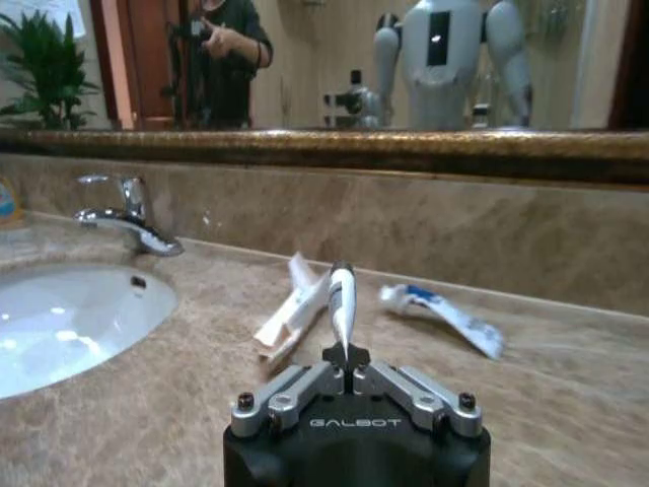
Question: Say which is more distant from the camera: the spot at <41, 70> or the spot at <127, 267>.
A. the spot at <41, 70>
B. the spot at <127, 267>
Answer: A. the spot at <41, 70>

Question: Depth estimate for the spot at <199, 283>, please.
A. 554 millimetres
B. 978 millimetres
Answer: A. 554 millimetres

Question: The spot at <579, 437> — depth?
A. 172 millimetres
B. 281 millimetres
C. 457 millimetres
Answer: B. 281 millimetres

